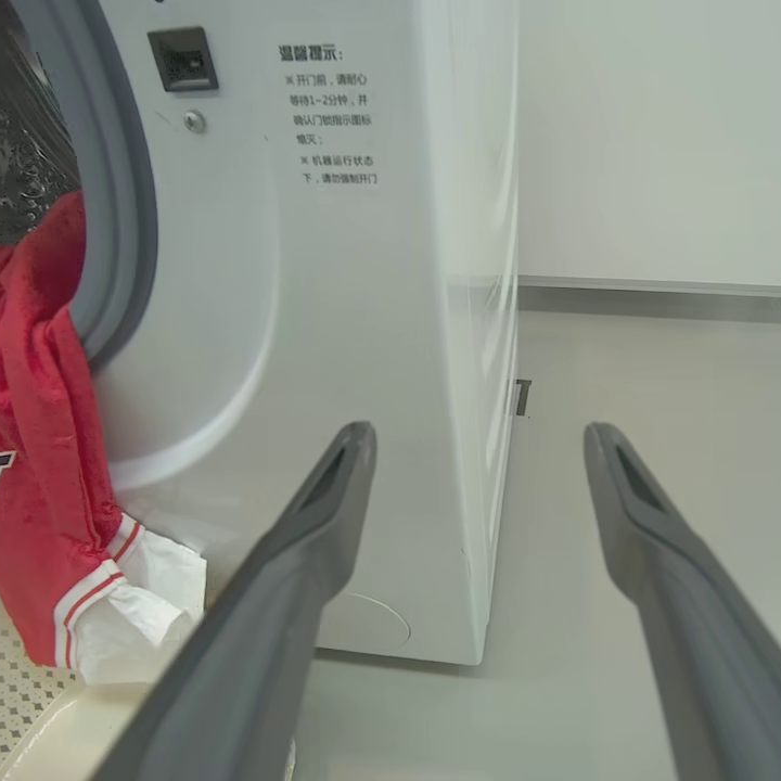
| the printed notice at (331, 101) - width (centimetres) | 3.1 |
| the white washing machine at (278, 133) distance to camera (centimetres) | 19.0 |
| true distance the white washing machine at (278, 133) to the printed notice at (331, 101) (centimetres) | 2.4 |
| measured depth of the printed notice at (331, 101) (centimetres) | 18.2 |
